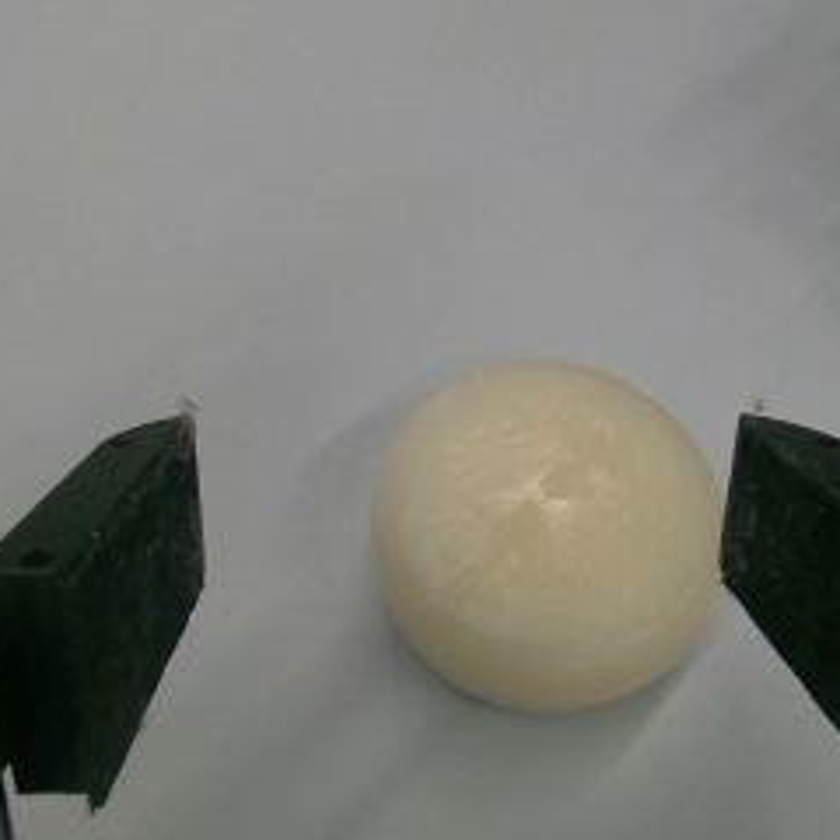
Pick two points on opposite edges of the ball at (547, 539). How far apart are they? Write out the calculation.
True size ≈ 6.6 cm
Opposite edges: (547, 362), (547, 712)
Size in the image = 712 − 362 = 350 px
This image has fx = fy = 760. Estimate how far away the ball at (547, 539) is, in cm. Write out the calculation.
Distance from the camera = focal length × true size / size in the image = 760 × 6.6 / 350 = 14.3 cm
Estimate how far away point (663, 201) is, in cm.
22.8
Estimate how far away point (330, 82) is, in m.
0.258
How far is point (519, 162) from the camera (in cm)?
23.7
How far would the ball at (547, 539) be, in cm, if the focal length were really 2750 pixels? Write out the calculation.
Distance from the camera = focal length × true size / size in the image = 2750 × 6.6 / 350 = 51.9 cm
